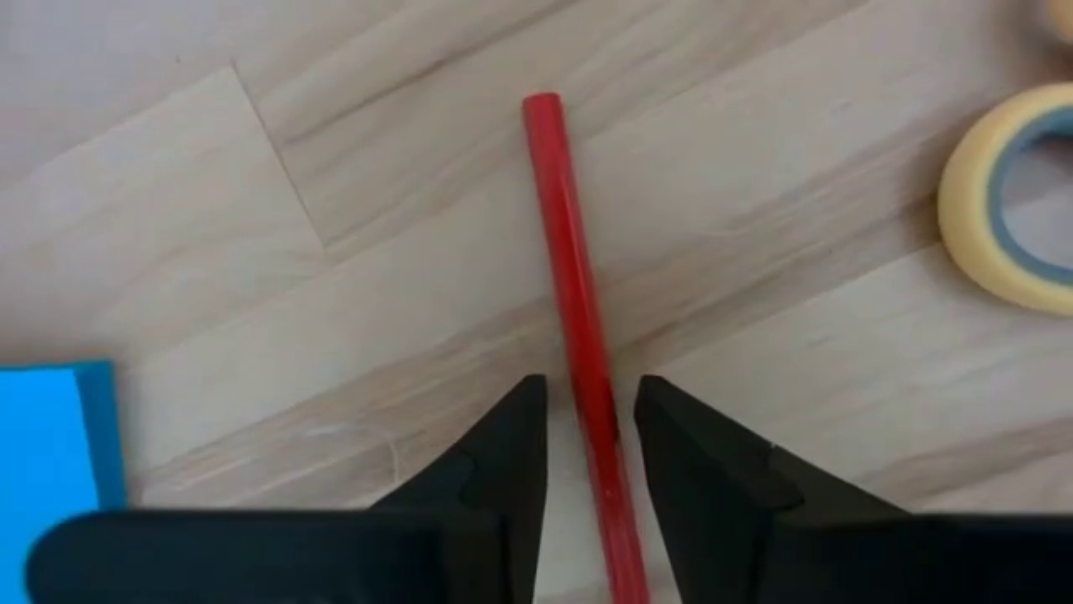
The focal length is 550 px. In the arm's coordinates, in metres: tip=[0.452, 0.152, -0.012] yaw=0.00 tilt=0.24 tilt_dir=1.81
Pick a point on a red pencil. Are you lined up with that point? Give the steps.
Red pencil: pixel (574, 338)
Where the gripper would land: (592, 397)
Gap right in the image ≈ -0.004 m
Gap up in the image ≈ 0.014 m
Image right, in the arm's axes = (cos(yaw), sin(yaw)) = (cos(0.00), sin(0.00)) = (1.000, 0.000)
Image up, in the arm's axes = (-sin(yaw), cos(yaw)) = (0.000, 1.000)
Move = gap right × image right + gap up × image up = -0.004 × (1.000, 0.000) + 0.014 × (0.000, 1.000) = (-0.004, 0.014) m
New position = tip + move = (0.452, 0.152) + (-0.004, 0.014) = (0.448, 0.166) m
Distance to move = √((-0.004)² + 0.014²) = 0.015 m
Lined up (within 0.02 m)? 0.015 < 0.02, so yes
